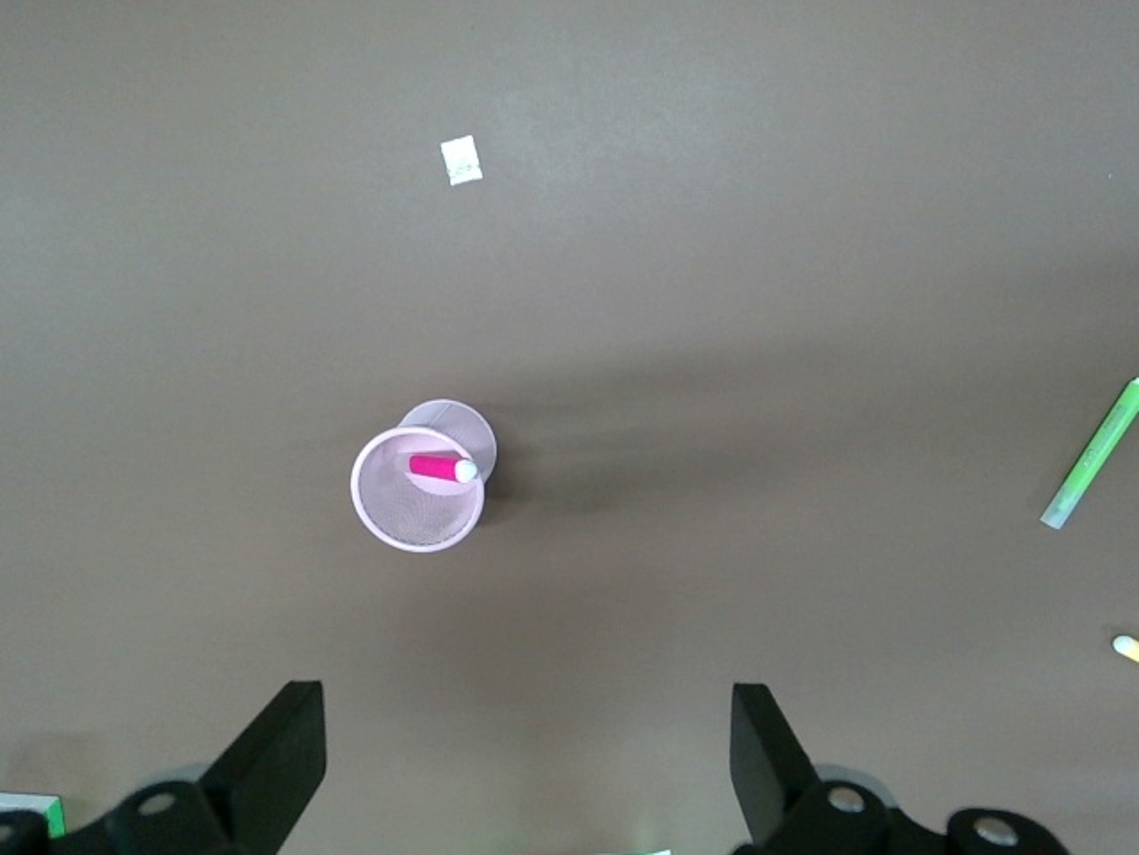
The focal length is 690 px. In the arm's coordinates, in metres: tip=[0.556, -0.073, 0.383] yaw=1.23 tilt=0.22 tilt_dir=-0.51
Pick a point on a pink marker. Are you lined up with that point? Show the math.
Pink marker: at (460, 471)
Spot straight below the gripper: (580, 364)
Gap right in the image ≈ -0.075 m
Gap up in the image ≈ -0.048 m
Image right, in the arm's axes = (cos(yaw), sin(yaw)) = (cos(1.23), sin(1.23)) = (0.334, 0.942)
Image up, in the arm's axes = (-sin(yaw), cos(yaw)) = (-0.942, 0.334)
Move = gap right × image right + gap up × image up = -0.075 × (0.334, 0.942) + (-0.048) × (-0.942, 0.334) = (0.020, -0.087) m
Goal = tip + move = (0.556, -0.073) + (0.020, -0.087) = (0.576, -0.160) m
Distance to move = √(0.020² + (-0.087)²) = 0.089 m
Lined up (within 0.02 m)? 0.089 ≥ 0.02, so no
